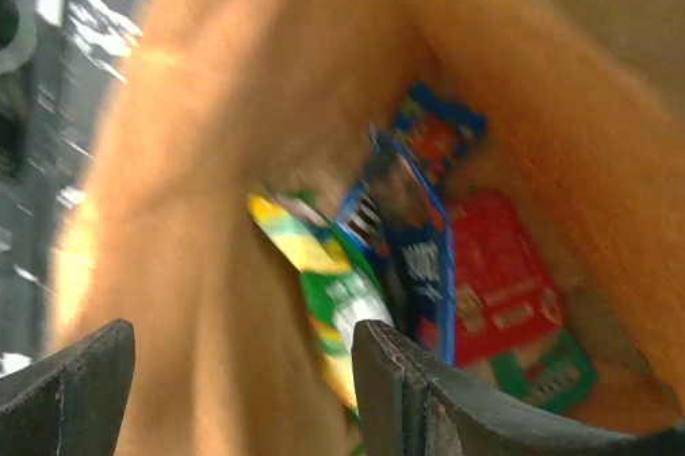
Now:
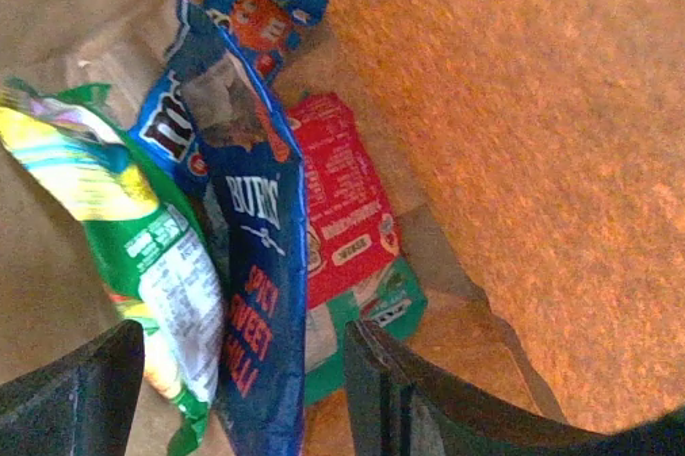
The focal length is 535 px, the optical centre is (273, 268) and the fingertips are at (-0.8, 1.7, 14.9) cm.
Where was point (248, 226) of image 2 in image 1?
[419, 287]
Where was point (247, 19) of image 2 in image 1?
[423, 137]
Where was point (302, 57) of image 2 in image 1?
[470, 162]
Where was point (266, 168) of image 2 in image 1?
[427, 237]
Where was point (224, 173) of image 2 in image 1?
[399, 245]
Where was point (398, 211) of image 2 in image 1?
[562, 289]
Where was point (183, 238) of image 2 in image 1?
[369, 295]
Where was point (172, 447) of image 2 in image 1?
[350, 451]
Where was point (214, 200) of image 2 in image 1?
[396, 275]
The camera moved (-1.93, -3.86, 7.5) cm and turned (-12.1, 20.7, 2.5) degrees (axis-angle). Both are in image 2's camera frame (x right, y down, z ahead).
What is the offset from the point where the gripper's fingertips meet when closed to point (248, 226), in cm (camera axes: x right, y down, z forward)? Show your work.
Same point in image 1: (419, 287)
Lens distortion: small
Corrected for the turn = (419, 287) rotated by (12.1, -20.7, -2.5) degrees = (220, 171)
Parallax in y = 171 - 226 = -55 px
Pixels from centre = 171 - 268 = -97 px
Depth = (focal length * move down - pixels from centre * move ahead) / parallax = (535 * (-3.86) - (-97) * 7.5) / (-55) = (-2065.1 - (-727.5)) / (-55) = -1337.6 / (-55) = 24.3 cm
Right of the camera = (x - centre x) * depth / focal length = (248 - 273) * 24.3 / 535 = -1.1 cm
Down from the camera = (y - centre y) * depth / focal length = (226 - 268) * 24.3 / 535 = -1.9 cm
Offset = (right, down, depth) - fingertips = (-1.1, -1.9, 24.3) - (-0.8, 1.7, 14.9) = (-0.3, -3.6, 9.4) cm
Between the fingers? no
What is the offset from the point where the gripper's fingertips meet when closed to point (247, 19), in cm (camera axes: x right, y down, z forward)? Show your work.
Same point in image 1: (423, 137)
Lens distortion: small, but the point shifts too little to triangulate reliably
Depth ≈ 27.8 cm
Right of the camera ≈ -1.4 cm
Down from the camera ≈ -13.1 cm
Offset = (right, down, depth) - fingertips = (-1.4, -13.1, 27.8) - (-0.8, 1.7, 14.9) = (-0.6, -14.8, 12.9) cm
Between the fingers? no
